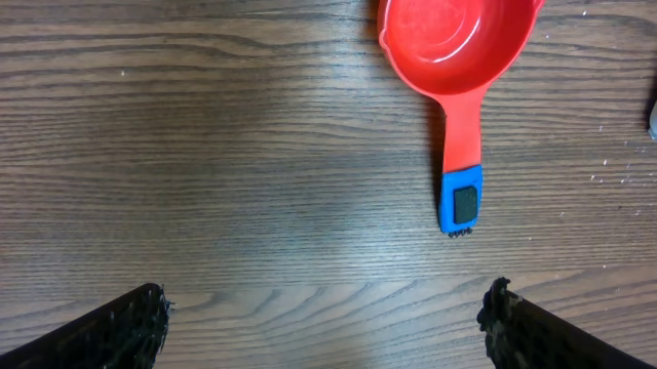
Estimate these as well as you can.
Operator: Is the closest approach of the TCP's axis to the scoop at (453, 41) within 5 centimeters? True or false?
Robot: false
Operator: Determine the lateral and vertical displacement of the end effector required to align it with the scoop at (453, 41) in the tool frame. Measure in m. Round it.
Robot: It's 0.06 meters right and 0.06 meters up.
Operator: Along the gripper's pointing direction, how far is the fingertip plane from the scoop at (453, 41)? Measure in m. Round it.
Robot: Around 0.11 meters to go.
